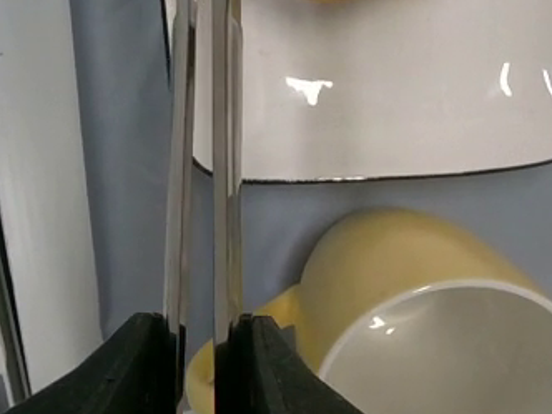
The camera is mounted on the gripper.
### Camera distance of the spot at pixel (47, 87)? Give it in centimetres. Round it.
25 cm, roughly.

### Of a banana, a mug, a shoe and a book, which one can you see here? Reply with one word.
Mug

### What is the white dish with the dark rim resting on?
A grey-blue surface

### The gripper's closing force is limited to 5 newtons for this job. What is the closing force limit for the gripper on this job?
The closing force limit is 5 newtons.

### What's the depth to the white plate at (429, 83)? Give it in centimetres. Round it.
About 24 cm.

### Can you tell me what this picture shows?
A gripper with two long metal fingers reaches over a grey-blue surface holding a yellow mug with a pale inside and a white dish with a dark rim.

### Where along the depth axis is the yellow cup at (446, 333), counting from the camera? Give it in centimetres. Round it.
24 cm from the camera.

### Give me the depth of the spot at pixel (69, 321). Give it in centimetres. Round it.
I'd estimate 29 cm.

